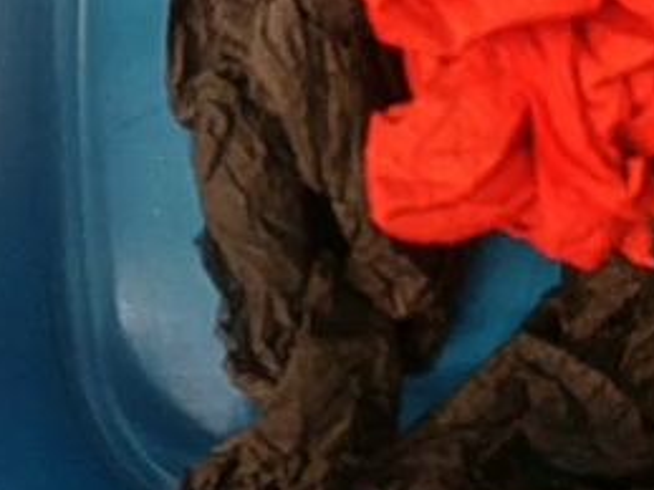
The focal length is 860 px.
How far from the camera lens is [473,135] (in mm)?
70

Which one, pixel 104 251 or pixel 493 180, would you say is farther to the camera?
pixel 104 251

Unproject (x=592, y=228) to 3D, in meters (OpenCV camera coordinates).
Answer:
(0.022, -0.001, 0.068)

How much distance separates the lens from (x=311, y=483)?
0.251ft

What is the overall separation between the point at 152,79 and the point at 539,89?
4.6 cm

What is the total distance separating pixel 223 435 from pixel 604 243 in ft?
0.155

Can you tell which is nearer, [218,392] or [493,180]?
[493,180]

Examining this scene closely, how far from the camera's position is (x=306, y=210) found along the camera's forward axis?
0.079 m

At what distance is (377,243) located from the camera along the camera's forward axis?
0.077m

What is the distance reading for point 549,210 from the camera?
0.069 meters

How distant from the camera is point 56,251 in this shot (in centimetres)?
9.1

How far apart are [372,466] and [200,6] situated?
0.049 m

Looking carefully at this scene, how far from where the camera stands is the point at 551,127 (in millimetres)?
68

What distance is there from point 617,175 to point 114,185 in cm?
5.5

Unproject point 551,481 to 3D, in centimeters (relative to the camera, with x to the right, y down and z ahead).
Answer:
(1.9, 2.1, 7.1)

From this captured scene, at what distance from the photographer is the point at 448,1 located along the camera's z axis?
0.072m

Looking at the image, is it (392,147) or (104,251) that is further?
(104,251)

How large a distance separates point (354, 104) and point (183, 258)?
0.091ft

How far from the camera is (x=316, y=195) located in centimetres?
7.9

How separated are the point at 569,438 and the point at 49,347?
54 mm

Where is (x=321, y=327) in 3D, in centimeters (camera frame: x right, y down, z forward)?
(0.0, 0.7, 7.7)
